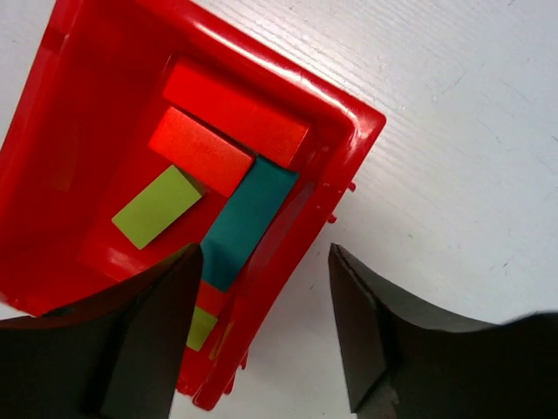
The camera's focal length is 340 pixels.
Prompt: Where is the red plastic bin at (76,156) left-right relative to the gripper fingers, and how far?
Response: left by 8.6 cm

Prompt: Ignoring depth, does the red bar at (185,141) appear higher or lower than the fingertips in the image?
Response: higher

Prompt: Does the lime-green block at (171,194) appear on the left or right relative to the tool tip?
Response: left

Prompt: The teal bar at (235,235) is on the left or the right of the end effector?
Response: left

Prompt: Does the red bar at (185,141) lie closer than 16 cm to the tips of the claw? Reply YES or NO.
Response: YES

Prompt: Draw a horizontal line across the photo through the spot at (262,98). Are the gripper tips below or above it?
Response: below

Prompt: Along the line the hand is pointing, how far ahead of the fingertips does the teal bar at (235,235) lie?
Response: approximately 2.1 cm

